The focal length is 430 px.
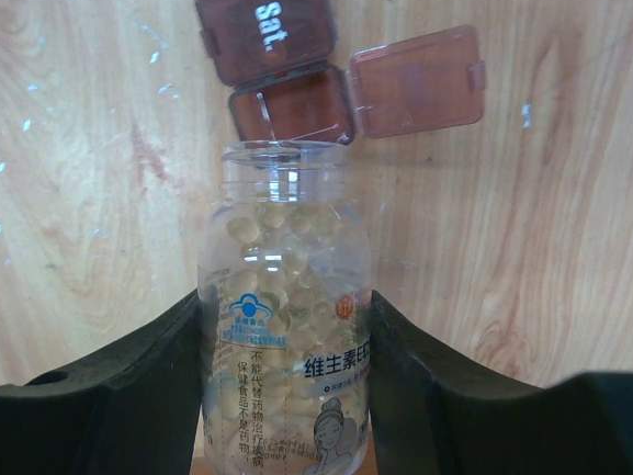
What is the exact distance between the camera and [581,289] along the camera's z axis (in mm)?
207

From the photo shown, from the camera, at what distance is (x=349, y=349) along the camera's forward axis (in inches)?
4.32

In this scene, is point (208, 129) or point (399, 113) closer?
point (399, 113)

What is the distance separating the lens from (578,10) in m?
0.156

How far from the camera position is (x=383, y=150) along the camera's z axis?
17.1cm

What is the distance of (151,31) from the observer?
14.6 cm

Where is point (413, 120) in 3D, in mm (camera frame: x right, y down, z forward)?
(30, -37, 135)

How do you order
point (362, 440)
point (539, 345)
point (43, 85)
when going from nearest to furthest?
point (362, 440)
point (43, 85)
point (539, 345)

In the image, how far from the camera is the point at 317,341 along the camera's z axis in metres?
0.105

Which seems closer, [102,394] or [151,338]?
[102,394]

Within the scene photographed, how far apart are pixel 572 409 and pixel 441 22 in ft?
0.493

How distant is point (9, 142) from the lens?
0.514 feet

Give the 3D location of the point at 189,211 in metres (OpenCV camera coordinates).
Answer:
(-0.052, -0.011, 0.174)

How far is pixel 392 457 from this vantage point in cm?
9.6

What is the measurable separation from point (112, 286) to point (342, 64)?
134 millimetres

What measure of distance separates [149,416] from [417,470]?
54mm

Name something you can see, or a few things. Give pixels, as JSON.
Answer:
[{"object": "clear bottle", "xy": [287, 313]}]

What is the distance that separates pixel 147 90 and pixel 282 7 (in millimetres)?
60
